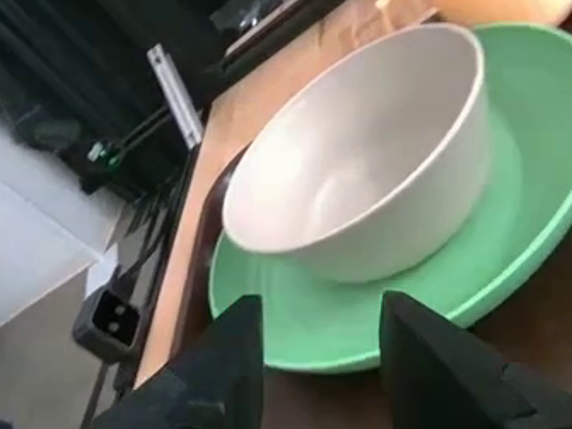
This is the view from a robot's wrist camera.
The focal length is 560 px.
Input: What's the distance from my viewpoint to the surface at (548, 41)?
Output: Approximately 12.0in.
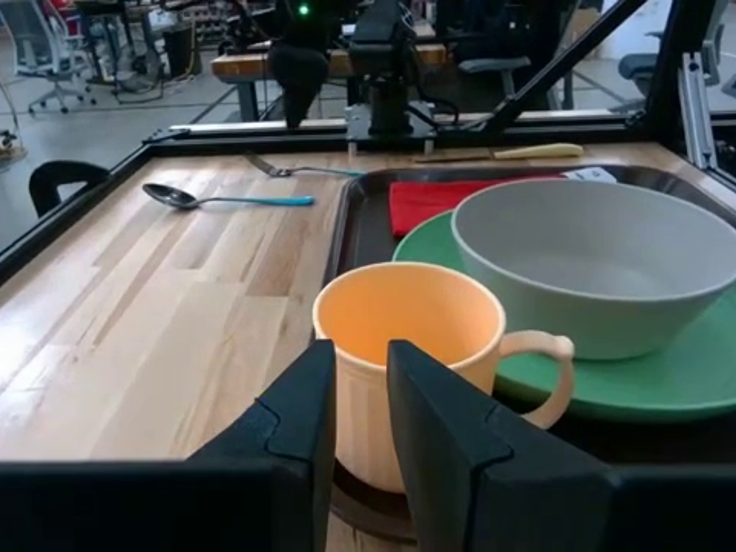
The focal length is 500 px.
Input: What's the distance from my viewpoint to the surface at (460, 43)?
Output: Approximately 70.6in.
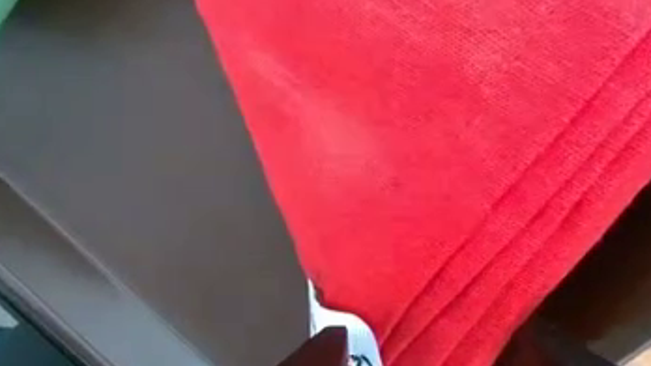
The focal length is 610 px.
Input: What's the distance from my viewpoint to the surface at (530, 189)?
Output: Approximately 4.0in.
